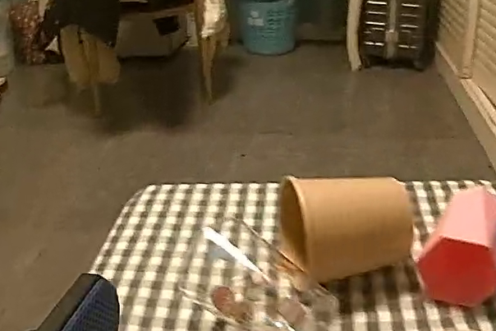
Someone behind the camera is looking at the brown paper cup at (348, 236). Which way should they turn their head to see the pink faceted cup at (461, 259), left or right?
right

If a sheet were pulled sideways across the picture so it covered the pink faceted cup at (461, 259) before the brown paper cup at (348, 236), which side would it come from, left or right?
right

